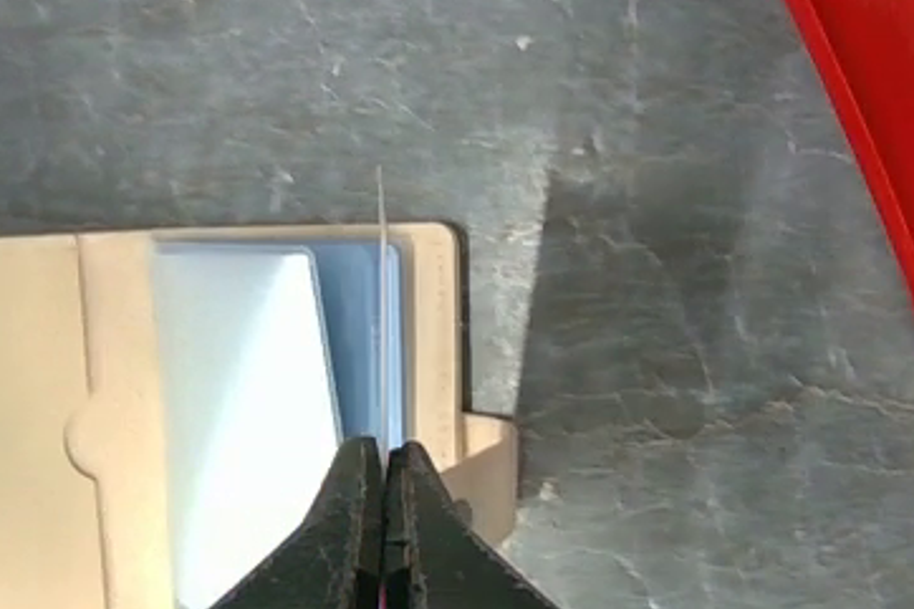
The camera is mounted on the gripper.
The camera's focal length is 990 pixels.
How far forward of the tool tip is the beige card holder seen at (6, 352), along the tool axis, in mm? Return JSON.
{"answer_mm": 69}

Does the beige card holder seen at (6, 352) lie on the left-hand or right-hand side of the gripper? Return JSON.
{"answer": "left"}

